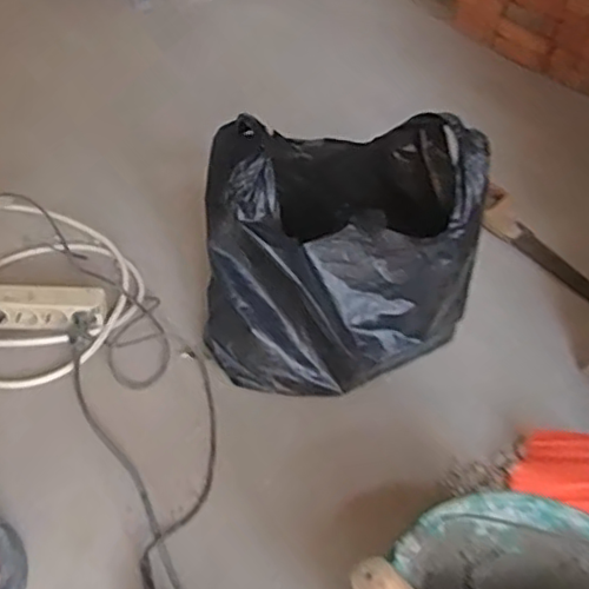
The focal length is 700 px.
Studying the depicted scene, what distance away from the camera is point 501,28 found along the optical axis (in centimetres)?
193.5

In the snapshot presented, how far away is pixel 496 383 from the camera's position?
1.077 metres

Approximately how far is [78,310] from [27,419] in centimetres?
17.3

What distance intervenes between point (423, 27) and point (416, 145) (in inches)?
51.74

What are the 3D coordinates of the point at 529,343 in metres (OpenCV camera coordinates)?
(0.375, 0.076, 1.158)

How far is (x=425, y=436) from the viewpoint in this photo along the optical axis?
3.292 feet

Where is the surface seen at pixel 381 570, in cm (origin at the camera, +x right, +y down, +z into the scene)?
(6.8, 21.8, 58.6)

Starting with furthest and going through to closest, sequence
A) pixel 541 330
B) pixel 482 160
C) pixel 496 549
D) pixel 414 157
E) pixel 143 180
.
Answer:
1. pixel 143 180
2. pixel 541 330
3. pixel 414 157
4. pixel 482 160
5. pixel 496 549

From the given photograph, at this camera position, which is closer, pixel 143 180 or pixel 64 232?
pixel 64 232

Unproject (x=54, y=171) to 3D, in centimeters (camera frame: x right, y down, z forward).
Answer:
(-51.8, -26.5, 146.9)

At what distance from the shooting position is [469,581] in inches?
30.43

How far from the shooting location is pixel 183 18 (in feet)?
6.724

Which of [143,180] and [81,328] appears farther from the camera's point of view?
[143,180]

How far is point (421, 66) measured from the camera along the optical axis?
6.632 feet

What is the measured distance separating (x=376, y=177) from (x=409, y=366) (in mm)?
292

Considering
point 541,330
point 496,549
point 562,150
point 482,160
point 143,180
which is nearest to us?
point 496,549

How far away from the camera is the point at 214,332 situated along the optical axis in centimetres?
102.2

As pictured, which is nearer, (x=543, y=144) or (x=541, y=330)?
(x=541, y=330)

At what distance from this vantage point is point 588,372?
3.679 feet

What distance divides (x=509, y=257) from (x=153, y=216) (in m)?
0.672

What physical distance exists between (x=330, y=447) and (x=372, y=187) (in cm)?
38.8

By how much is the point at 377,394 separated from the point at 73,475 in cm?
43.8

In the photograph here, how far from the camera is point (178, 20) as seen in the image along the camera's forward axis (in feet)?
6.707
